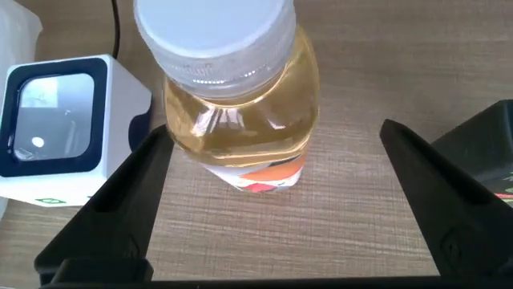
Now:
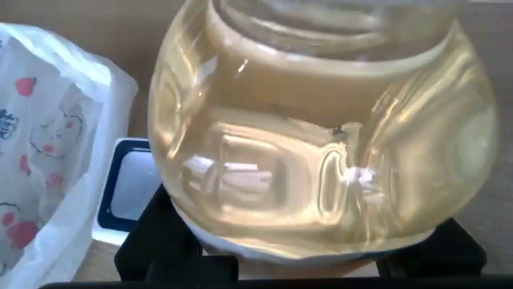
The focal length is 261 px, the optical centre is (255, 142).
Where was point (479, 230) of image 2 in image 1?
[439, 110]
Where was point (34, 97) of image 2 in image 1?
out of view
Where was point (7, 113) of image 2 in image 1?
out of view
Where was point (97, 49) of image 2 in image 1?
out of view
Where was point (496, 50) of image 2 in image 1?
out of view
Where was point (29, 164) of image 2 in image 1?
out of view
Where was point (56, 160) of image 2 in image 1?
out of view
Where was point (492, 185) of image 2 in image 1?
[447, 67]
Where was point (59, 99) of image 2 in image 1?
out of view
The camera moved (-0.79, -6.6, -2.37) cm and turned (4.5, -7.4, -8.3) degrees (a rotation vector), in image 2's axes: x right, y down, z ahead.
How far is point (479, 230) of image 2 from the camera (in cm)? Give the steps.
Same point in image 1: (439, 110)
Lens distortion: small
With the camera's turn undone = (439, 110) rotated by (-4.5, 7.4, 8.3) degrees = (496, 161)
Disparity in y = 161 - 230 = -69 px
Pixels from centre = 161 - 142 = 19 px
Depth = (focal length * move down - pixels from centre * move ahead) / disparity = (261 * (-6.6) - 19 * (-2.37)) / (-69) = (-1722.6 - (-45.03)) / (-69) = -1677.57 / (-69) = 24.3 cm
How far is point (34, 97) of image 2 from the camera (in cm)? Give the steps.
Same point in image 1: out of view, so can't triangulate
Depth by eye ≈ 34.9 cm
